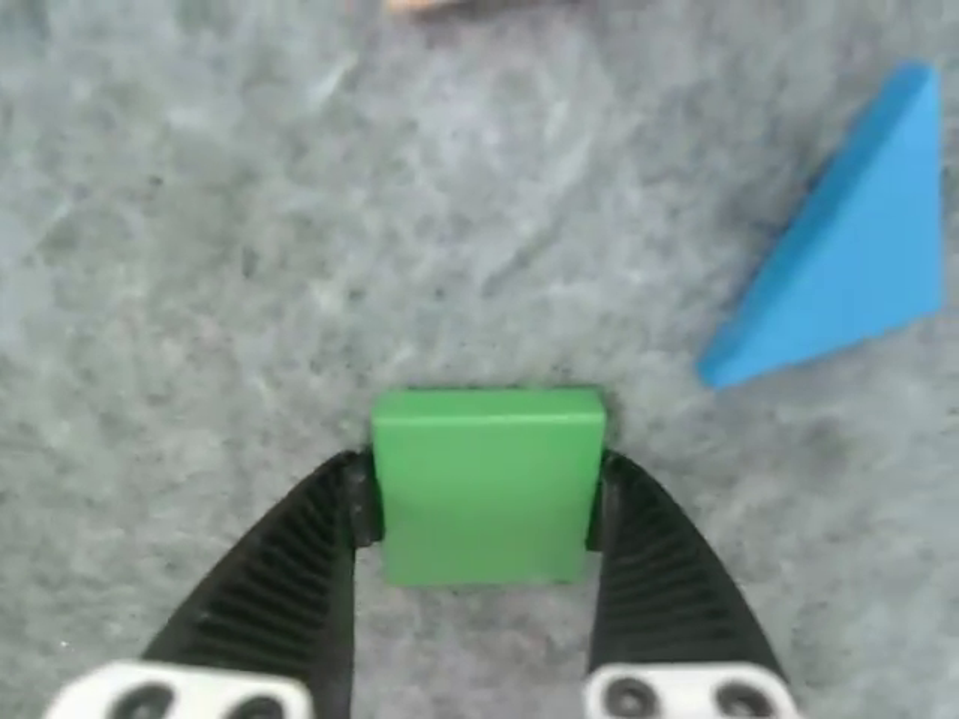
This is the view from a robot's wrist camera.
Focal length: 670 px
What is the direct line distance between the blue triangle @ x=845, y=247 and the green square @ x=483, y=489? Around 2.5 inches
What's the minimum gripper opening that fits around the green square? Around 1.4 inches
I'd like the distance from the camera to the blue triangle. Around 3.5 inches
